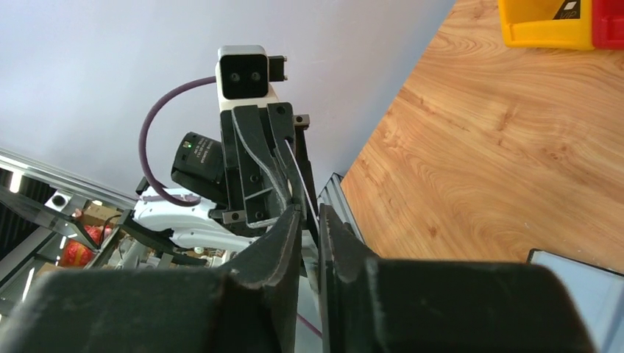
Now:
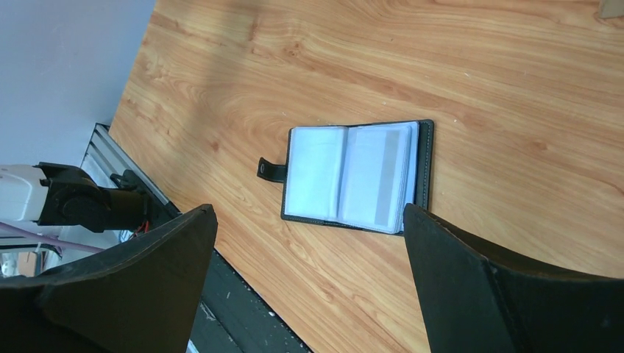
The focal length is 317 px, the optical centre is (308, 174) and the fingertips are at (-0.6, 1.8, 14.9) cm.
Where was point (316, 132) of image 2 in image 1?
[575, 270]
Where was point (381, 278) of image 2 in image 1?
out of view
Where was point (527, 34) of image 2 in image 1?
out of view
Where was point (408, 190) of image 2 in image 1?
out of view
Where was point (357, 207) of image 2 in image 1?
out of view
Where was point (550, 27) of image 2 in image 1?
out of view
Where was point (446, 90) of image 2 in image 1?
out of view
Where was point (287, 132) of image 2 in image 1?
[527, 250]
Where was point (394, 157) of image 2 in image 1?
out of view
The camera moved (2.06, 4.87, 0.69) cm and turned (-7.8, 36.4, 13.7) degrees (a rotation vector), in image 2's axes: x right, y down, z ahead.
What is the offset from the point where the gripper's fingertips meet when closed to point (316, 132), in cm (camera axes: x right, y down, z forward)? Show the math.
In image 1: (575, 270)
Lens distortion: small
Corrected for the turn = (575, 270) rotated by (7.8, -36.4, -13.7) degrees = (334, 178)
Parallax in y = 178 - 132 = 46 px
Pixels from centre = 178 - 174 = 4 px
Depth = (focal length * move down - pixels from centre * move ahead) / parallax = (317 * 4.87 - 4 * 0.69) / 46 = (1543.79 - 2.76) / 46 = 1541.03 / 46 = 33.5 cm
Right of the camera = (x - centre x) * depth / focal length = (316 - 308) * 33.5 / 317 = 0.8 cm
Down from the camera = (y - centre y) * depth / focal length = (132 - 174) * 33.5 / 317 = -4.4 cm
From the fingertips = (right, down, depth) - fingertips = (0.8, -4.4, 33.5) - (-0.6, 1.8, 14.9) = (1.4, -6.2, 18.6) cm
Between the fingers? no
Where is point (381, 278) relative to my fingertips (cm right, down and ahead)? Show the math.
In image 1: out of view, so can't triangulate
Estimated depth ~ 28.4 cm
Right of the camera = (x - centre x) * depth / focal length = (381 - 308) * 28.4 / 317 = 6.5 cm
Down from the camera = (y - centre y) * depth / focal length = (278 - 174) * 28.4 / 317 = 9.3 cm
From the fingertips = (right, down, depth) - fingertips = (6.5, 9.3, 28.4) - (-0.6, 1.8, 14.9) = (7.1, 7.5, 13.5) cm
Between the fingers? no
